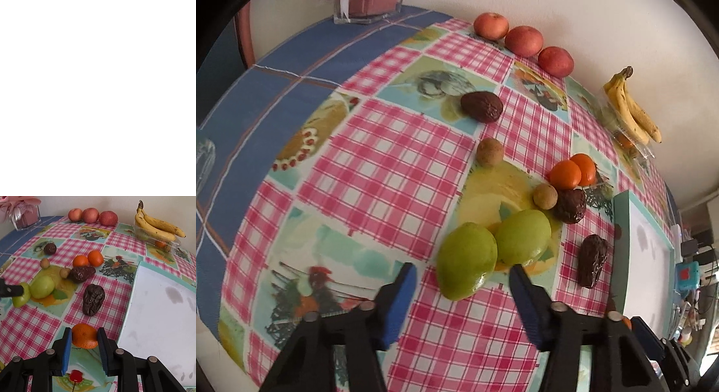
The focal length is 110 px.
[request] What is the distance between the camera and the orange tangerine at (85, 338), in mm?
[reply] 108mm
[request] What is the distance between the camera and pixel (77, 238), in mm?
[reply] 328mm
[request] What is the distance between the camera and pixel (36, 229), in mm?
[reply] 395mm
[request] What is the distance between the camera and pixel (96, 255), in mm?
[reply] 237mm
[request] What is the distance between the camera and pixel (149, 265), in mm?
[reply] 238mm
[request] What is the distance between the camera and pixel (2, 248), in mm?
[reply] 326mm
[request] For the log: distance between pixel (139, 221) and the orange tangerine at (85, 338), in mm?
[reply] 381mm
